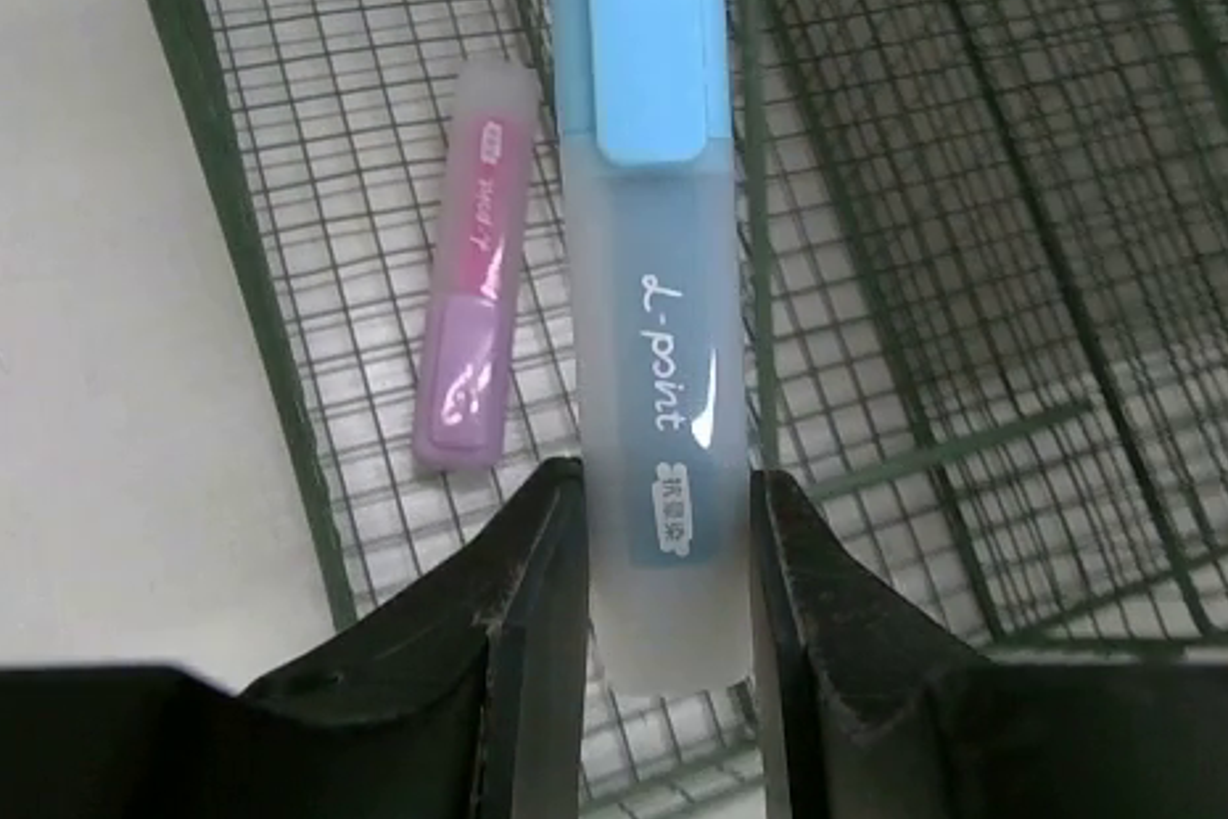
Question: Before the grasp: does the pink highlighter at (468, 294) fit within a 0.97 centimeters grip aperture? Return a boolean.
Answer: false

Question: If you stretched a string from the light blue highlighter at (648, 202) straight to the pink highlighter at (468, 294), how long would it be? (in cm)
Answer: 15.3 centimeters

